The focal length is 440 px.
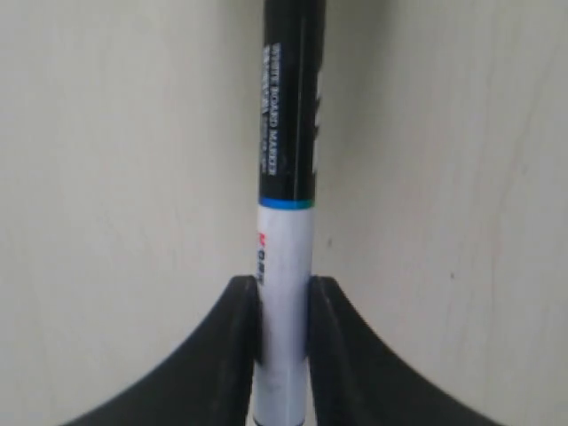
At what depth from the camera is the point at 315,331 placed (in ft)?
0.324

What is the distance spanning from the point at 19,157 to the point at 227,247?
4.33 inches

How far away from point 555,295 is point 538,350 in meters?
0.021

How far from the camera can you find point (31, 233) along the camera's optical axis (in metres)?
0.219

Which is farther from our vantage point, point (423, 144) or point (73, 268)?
point (73, 268)

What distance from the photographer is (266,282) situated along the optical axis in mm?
107

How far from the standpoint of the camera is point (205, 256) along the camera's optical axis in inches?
7.25

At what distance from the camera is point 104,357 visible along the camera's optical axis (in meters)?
0.229

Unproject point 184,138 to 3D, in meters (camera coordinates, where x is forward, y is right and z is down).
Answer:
(0.169, -0.038, -0.021)

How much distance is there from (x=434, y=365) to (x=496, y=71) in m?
0.104

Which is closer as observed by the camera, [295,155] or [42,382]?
[295,155]

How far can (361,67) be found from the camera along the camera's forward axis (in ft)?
0.449

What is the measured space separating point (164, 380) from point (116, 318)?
0.162 m

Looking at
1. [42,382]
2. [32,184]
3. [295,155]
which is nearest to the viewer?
[295,155]

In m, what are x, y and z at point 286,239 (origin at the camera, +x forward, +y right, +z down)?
(0.104, 0.001, 0.011)

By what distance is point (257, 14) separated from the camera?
5.65 inches

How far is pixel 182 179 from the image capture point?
17.6 cm

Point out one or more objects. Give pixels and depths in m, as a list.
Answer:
- marker (287,177): 0.101 m
